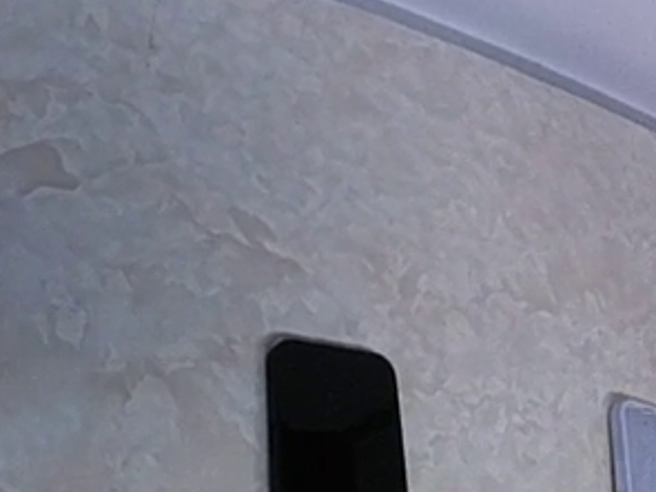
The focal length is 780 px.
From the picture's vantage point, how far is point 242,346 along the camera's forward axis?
361 mm

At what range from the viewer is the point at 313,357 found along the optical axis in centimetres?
37.7

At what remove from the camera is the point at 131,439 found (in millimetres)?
311

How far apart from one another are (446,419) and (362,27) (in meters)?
0.274

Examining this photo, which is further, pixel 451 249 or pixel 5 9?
pixel 451 249

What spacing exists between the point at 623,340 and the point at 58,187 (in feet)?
1.290

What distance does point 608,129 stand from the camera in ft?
2.170

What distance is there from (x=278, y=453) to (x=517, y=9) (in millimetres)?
436

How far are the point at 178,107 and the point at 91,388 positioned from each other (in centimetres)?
16.7

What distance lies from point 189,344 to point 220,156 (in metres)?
0.111

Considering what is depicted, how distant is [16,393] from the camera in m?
0.293

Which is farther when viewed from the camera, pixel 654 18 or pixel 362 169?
pixel 654 18

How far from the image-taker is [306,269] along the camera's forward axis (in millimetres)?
404

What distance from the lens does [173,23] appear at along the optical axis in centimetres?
43.7

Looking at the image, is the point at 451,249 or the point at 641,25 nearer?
the point at 451,249

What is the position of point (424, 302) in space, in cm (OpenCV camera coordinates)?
(5.4, 3.2, 43.8)

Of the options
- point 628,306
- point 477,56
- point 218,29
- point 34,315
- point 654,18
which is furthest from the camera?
point 654,18

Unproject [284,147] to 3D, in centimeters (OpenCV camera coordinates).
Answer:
(-2.4, -5.5, 43.7)

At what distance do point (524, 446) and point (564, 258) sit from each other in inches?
6.05

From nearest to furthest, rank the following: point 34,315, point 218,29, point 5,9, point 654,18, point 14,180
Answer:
point 34,315 < point 14,180 < point 5,9 < point 218,29 < point 654,18

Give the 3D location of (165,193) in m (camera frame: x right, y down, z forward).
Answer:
(-0.080, -0.026, 0.377)

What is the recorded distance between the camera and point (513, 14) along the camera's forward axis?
2.038ft

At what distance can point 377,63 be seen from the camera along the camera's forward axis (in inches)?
20.46
